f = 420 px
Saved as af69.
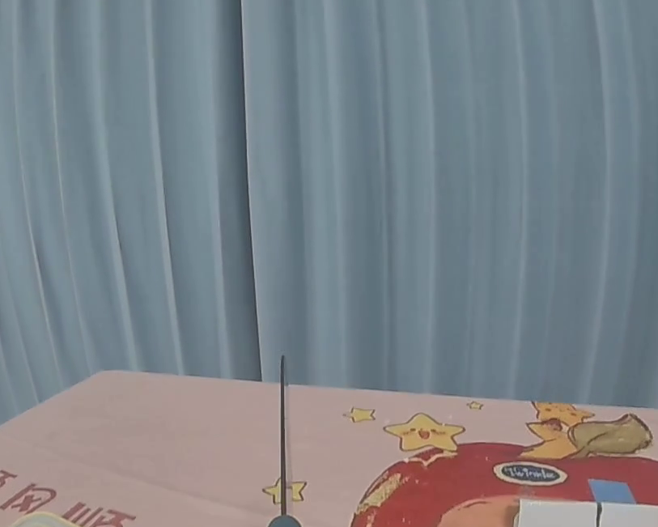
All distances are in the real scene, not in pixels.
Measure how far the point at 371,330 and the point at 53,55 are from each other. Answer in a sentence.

The distance separating the point at 371,330 and the point at 53,55 is roughly 126.4cm.

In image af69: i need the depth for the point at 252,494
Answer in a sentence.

The distance from the camera to the point at 252,494 is 31.2cm.

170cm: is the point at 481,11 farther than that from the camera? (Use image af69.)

No.

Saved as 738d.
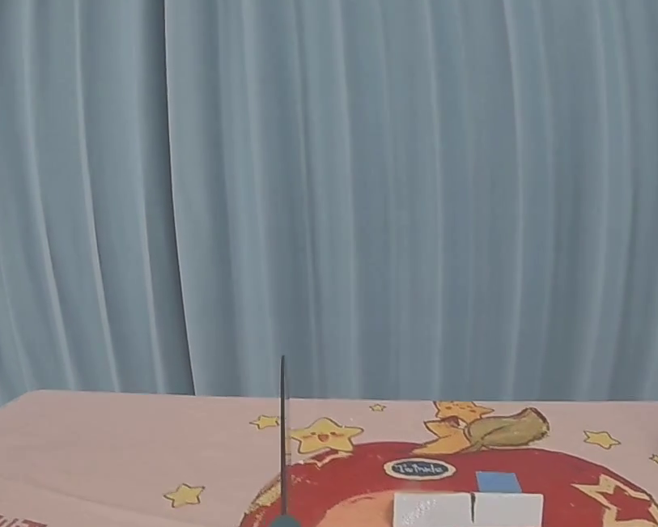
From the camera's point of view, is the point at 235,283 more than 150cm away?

No.

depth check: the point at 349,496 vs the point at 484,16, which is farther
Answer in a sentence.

Between the point at 349,496 and the point at 484,16, the object deeper in the scene is the point at 484,16.

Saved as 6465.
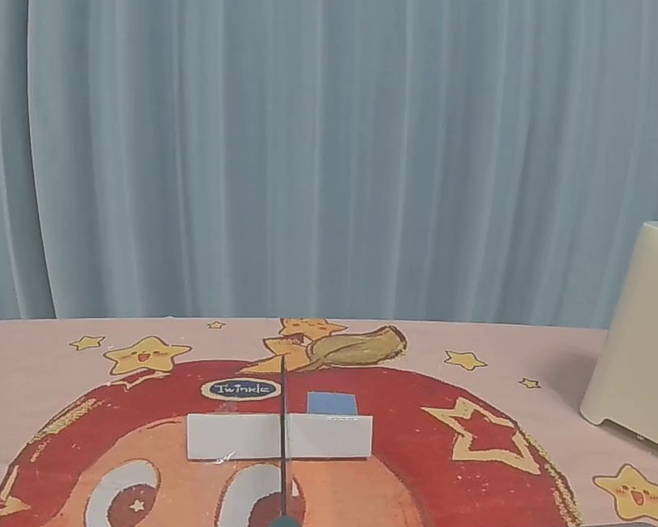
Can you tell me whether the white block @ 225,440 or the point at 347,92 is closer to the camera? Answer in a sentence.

In the depth comparison of the white block @ 225,440 and the point at 347,92, the closer one is the white block @ 225,440.

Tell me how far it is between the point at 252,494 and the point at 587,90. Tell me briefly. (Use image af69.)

Straight-line distance, the point at 252,494 to the point at 587,90: 100.0cm.

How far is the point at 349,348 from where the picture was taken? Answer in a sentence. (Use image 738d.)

The z-distance from the camera to the point at 349,348 is 102.9cm.

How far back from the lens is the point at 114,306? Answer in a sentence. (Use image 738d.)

Looking through the camera, the point at 114,306 is about 108.9cm away.

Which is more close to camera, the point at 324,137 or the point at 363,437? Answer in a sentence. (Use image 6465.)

Looking at the point at 324,137 and the point at 363,437, the camera sits closer to the point at 363,437.

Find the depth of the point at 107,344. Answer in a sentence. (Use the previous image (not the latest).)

The point at 107,344 sits 108.9cm from the camera.

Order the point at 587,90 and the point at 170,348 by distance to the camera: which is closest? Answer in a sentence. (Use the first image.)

Of the point at 587,90 and the point at 170,348, the camera is closer to the point at 587,90.

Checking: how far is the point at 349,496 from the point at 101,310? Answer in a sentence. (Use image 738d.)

As the crow flies, the point at 349,496 to the point at 101,310 is 100.2cm.

